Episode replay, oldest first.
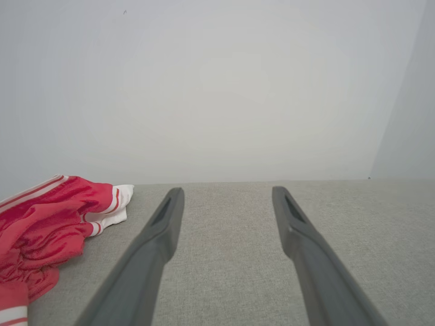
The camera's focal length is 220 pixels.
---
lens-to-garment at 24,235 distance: 221mm
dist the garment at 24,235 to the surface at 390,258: 420mm
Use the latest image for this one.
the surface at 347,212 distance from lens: 354mm
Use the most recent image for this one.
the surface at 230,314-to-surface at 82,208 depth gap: 83mm
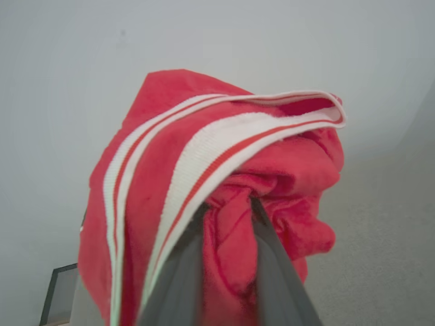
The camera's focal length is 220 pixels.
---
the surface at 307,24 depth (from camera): 388mm
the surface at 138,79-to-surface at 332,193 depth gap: 68mm
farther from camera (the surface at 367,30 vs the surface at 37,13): The surface at 367,30
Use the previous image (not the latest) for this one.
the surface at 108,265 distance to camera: 273mm
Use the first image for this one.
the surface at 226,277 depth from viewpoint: 255mm
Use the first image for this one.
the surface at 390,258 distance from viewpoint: 272mm
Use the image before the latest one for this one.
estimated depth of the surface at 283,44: 534mm
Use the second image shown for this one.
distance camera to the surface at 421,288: 325mm
